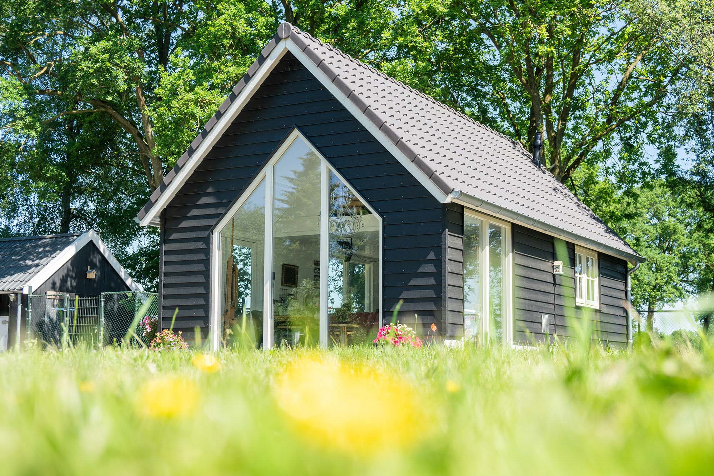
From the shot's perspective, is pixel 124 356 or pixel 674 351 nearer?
pixel 674 351

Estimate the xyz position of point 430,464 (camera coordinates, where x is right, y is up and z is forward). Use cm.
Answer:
(9, -28, 84)

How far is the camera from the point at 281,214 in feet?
33.0

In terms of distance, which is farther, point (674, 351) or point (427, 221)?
point (427, 221)

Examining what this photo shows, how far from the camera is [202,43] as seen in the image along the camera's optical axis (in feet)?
66.8

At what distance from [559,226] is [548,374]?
9295 millimetres

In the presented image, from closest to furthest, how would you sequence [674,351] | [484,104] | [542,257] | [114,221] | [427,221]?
[674,351] < [427,221] < [542,257] < [484,104] < [114,221]

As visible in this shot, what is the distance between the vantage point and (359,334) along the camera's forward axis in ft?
30.9

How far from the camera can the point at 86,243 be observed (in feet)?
74.3

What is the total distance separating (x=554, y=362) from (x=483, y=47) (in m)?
20.8

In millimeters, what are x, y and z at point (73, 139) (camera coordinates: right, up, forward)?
(-10750, 3748, 26125)

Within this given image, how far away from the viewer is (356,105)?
934 cm

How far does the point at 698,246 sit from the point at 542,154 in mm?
23702

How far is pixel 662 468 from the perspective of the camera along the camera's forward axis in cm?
85

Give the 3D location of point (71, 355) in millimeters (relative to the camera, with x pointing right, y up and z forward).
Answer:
(-1426, -590, 3449)

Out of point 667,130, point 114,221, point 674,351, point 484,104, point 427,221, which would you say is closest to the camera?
point 674,351

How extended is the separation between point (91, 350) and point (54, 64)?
21215 mm

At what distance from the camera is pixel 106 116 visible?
2572cm

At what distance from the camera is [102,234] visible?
27422 mm

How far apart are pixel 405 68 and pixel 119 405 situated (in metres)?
18.9

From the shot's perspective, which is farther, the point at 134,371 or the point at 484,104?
the point at 484,104

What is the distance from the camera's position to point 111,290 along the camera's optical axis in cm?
2370

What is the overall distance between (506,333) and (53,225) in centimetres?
2365
